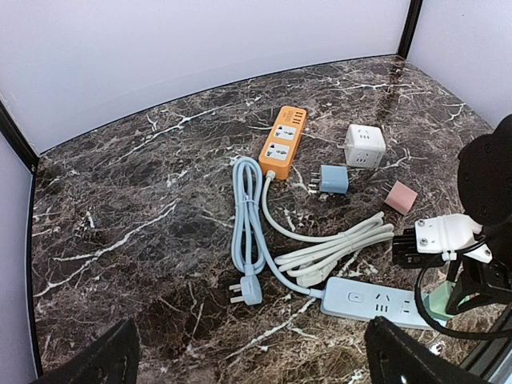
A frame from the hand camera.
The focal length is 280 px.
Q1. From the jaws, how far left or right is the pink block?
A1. It's 0.230 m right.

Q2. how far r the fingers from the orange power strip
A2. It's 0.374 m.

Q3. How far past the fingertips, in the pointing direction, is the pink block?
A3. 0.282 m in the pointing direction.

